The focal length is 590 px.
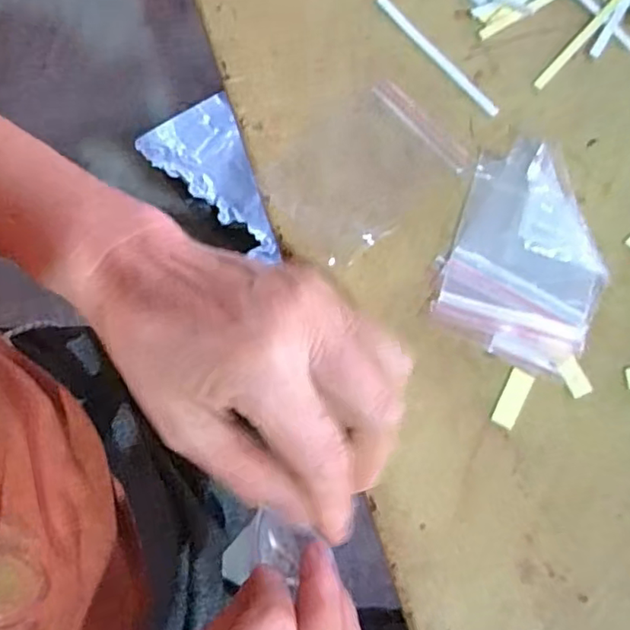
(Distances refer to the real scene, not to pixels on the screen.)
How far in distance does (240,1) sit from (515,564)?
0.335 m

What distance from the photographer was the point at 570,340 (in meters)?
0.280

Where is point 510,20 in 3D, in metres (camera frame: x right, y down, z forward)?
(0.114, -0.171, 0.341)

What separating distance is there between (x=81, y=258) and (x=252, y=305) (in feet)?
0.249

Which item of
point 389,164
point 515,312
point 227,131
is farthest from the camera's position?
point 227,131

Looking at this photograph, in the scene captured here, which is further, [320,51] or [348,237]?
[320,51]

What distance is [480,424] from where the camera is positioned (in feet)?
0.889

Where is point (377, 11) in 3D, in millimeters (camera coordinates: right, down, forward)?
(37, -179, 346)

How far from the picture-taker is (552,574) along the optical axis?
251 millimetres

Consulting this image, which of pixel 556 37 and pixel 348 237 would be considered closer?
pixel 348 237

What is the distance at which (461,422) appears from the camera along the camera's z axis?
271mm

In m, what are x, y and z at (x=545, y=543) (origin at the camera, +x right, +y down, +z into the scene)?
(0.100, 0.099, 0.255)

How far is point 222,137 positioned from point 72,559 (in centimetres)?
99.2

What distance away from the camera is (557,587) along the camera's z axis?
249 mm

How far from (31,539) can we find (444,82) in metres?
0.310

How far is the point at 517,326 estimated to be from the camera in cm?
28.3

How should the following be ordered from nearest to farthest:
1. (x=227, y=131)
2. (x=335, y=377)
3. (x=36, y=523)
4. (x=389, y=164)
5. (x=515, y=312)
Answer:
(x=335, y=377), (x=36, y=523), (x=515, y=312), (x=389, y=164), (x=227, y=131)

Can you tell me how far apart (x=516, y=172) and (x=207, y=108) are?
3.099 ft

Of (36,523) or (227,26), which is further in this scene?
(227,26)

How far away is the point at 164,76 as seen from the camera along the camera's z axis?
120.6 cm

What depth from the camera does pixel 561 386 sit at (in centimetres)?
27.5

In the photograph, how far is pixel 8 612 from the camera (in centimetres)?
23.7

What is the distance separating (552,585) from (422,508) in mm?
62
